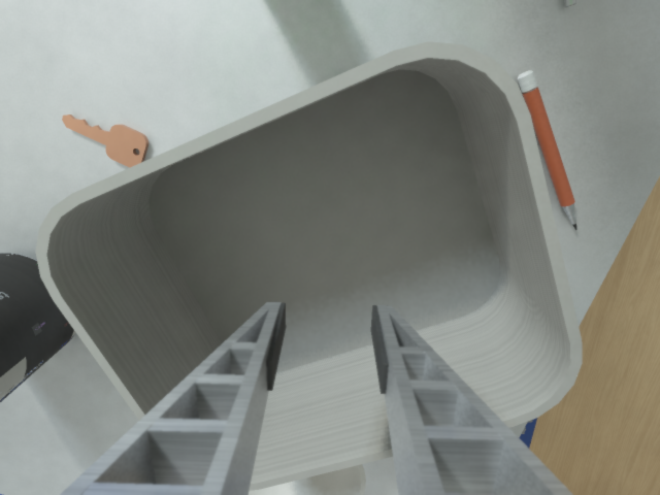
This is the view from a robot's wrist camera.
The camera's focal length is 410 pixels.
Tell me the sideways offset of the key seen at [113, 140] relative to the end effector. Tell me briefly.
Just about 12.1 cm to the left.
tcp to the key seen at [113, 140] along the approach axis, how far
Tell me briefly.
It's 12.3 cm.
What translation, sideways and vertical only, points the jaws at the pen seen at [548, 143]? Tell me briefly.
Approximately 11.2 cm to the right and 4.0 cm up.
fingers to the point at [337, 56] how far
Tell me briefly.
Looks like 14.5 cm.
